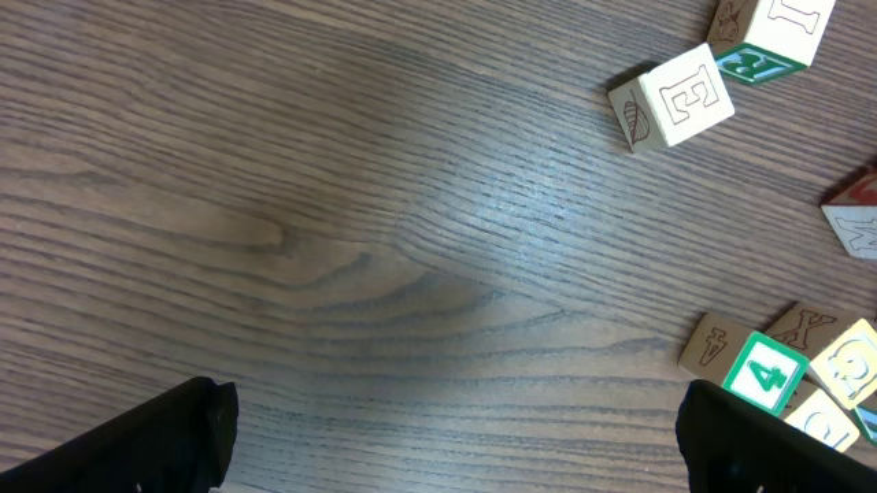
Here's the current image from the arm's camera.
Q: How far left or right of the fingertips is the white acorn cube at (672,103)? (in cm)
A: Right 9.1 cm.
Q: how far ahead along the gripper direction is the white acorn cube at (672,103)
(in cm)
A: About 10.9 cm.
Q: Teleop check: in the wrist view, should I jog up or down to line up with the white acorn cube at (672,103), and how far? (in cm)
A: Up 4.7 cm.
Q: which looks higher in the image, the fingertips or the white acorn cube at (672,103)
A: The white acorn cube at (672,103).
